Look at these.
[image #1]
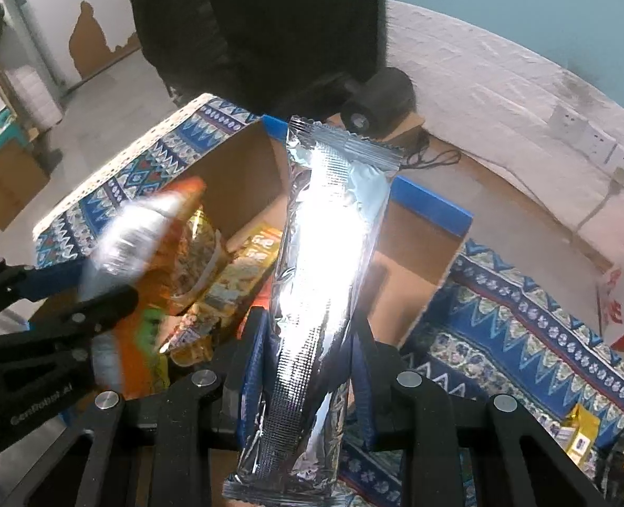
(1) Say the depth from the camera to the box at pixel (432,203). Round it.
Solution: about 22 cm
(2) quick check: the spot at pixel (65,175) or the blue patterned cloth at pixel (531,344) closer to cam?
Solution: the blue patterned cloth at pixel (531,344)
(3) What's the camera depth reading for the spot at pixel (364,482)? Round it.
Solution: about 20 cm
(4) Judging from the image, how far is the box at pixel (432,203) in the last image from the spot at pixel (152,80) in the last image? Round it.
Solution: about 176 cm
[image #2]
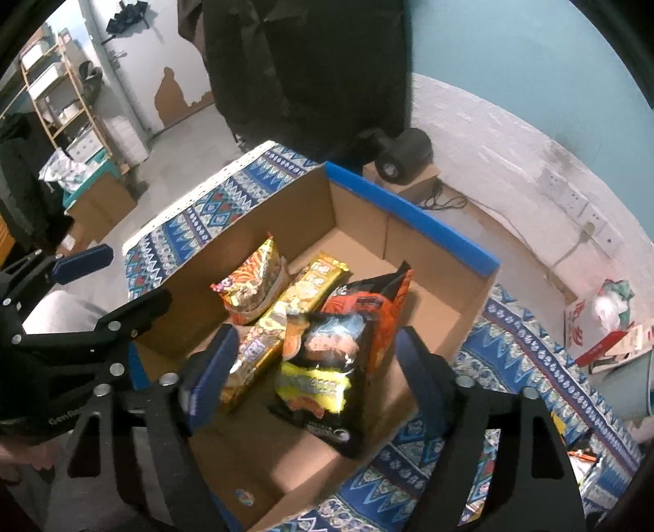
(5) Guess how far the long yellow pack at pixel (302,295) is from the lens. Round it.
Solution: about 28 cm
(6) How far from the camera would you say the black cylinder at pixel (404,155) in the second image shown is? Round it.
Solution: about 70 cm
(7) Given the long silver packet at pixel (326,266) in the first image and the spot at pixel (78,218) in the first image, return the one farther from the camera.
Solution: the spot at pixel (78,218) in the first image
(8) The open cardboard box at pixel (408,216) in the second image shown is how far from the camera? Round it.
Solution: about 23 cm
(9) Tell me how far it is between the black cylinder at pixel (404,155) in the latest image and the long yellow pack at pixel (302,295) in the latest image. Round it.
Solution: about 63 cm
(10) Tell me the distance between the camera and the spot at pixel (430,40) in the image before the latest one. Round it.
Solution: about 66 cm
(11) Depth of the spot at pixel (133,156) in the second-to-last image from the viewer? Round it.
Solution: about 45 cm
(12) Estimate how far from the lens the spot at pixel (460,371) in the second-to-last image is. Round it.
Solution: about 24 cm
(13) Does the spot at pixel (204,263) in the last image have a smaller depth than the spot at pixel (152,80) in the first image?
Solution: yes
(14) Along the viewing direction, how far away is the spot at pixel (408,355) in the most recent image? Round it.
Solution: about 9 cm
